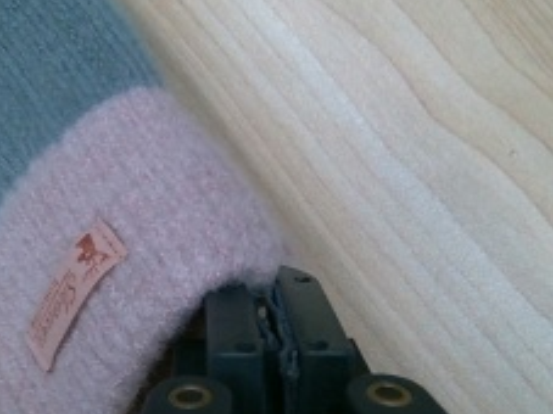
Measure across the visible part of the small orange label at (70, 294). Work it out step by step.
True span ≈ 3.2 cm
Edge pixels: (31, 355), (111, 232)
Span in pixels = √((111 - 31)² + (355 - 232)²) = 147 px
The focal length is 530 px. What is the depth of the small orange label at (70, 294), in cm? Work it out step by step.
Distance = focal length × true span / span in pixels = 530 × 3.2 / 147 = 11.5 cm
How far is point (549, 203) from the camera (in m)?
0.144
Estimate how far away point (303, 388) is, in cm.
7.8
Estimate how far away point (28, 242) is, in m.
0.128
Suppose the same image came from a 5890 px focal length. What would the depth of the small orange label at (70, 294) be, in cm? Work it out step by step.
Distance = focal length × true span / span in pixels = 5890 × 3.2 / 147 = 128.2 cm
